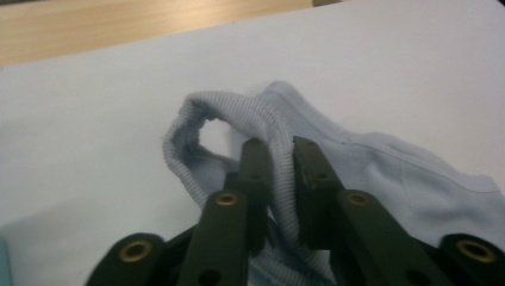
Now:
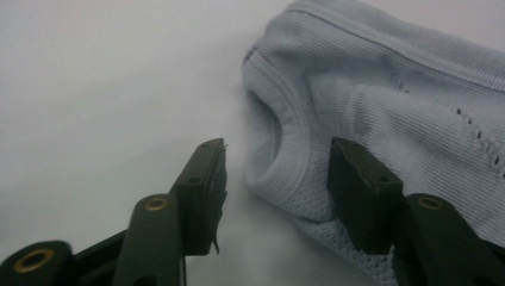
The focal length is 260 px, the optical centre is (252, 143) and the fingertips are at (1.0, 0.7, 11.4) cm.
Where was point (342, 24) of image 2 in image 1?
[294, 107]
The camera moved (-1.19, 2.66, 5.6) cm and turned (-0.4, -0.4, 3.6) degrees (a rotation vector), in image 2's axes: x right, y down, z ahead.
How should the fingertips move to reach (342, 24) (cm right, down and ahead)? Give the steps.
Match in image 1: (294, 107)
Lens distortion: small
Without the rotation = (294, 107) rotated by (0.4, 0.4, -3.6) degrees = (294, 102)
Parallax in y = 102 - 24 = 78 px
Pixels from centre = 102 - 143 = -41 px
Depth = (focal length * move down - pixels from centre * move ahead) / parallax = (260 * 2.66 - (-41) * 5.6) / 78 = (691.6 - (-229.6)) / 78 = 921.2 / 78 = 11.8 cm
Right of the camera = (x - centre x) * depth / focal length = (342 - 252) * 11.8 / 260 = 4.1 cm
Down from the camera = (y - centre y) * depth / focal length = (24 - 143) * 11.8 / 260 = -5.4 cm
From the fingertips = (right, down, depth) - fingertips = (4.1, -5.4, 11.8) - (1.0, 0.7, 11.4) = (3.1, -6.1, 0.4) cm
If I closed now, would that point be between the fingertips? no
